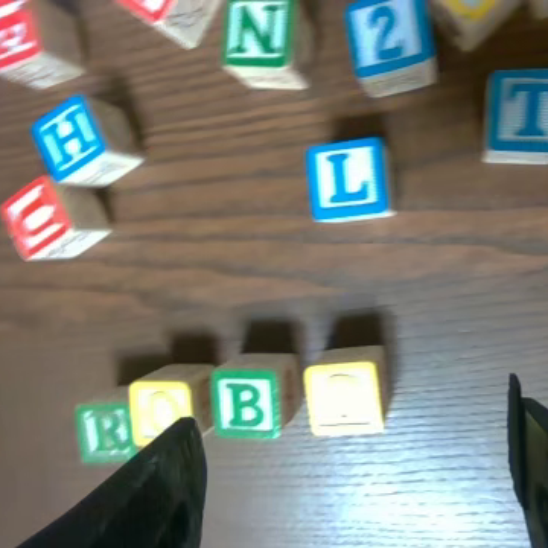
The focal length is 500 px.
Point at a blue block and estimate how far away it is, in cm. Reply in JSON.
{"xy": [346, 165], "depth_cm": 19.7}
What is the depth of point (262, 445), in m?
0.246
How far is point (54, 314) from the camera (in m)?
0.267
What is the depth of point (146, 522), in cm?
7.2
